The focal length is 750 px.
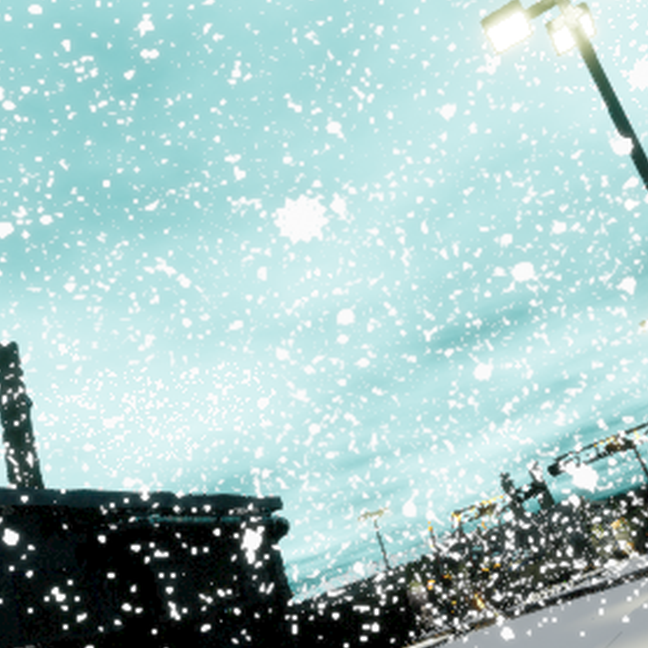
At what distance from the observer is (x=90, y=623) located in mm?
30333

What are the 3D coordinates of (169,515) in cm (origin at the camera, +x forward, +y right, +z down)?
(3699, -735, 954)

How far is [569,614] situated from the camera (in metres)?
34.2

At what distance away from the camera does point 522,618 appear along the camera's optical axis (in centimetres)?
4453

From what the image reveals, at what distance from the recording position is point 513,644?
2730cm

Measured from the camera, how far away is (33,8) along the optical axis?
8121 mm

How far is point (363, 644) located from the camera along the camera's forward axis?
32.7 metres

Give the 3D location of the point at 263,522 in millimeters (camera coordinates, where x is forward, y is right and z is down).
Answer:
(40248, -3063, 10865)

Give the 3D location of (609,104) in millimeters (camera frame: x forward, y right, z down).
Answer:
(10734, 4189, -3152)

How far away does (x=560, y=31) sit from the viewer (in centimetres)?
1221

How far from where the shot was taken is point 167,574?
35022 millimetres

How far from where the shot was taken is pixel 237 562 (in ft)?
131
